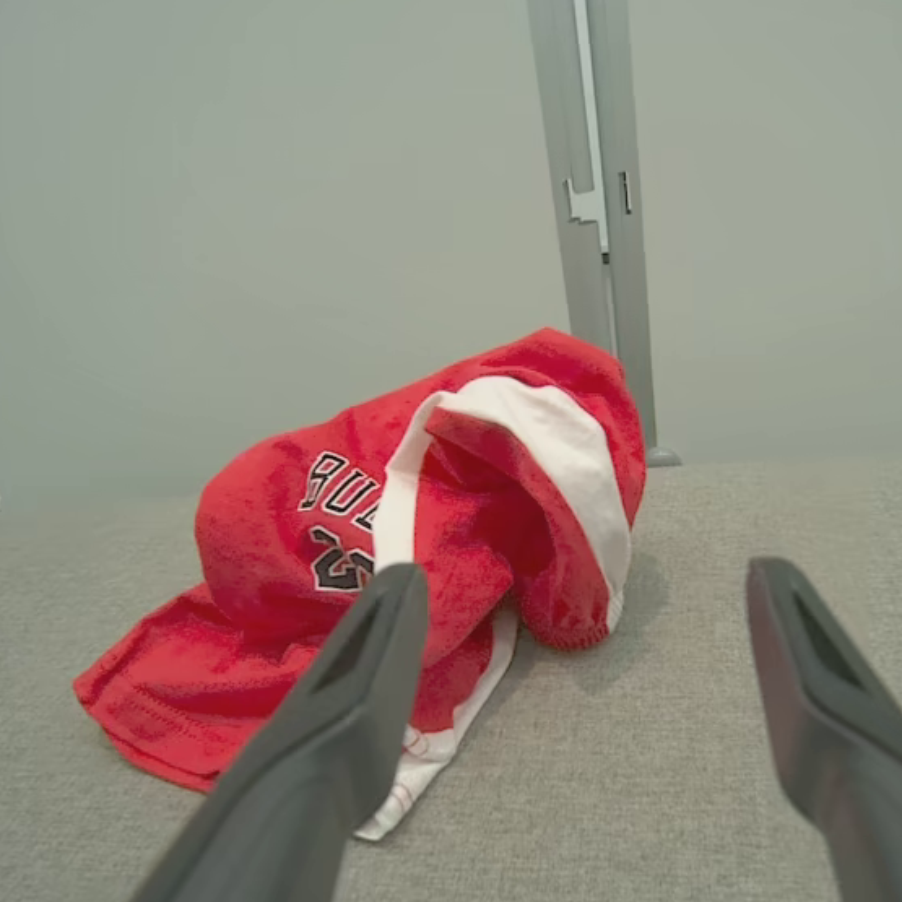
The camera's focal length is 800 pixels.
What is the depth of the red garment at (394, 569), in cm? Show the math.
True span ≈ 22.7 cm
Edges: (161, 776), (620, 370)
Apparent span = sqrt((620 - 161)^2 + (776 - 370)^2) = 613 px
Depth = focal length * true span / apparent span = 800 * 22.7 / 613 = 29.6 cm
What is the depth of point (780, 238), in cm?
69.7
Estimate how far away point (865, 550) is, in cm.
36.5
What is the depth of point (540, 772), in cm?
26.7
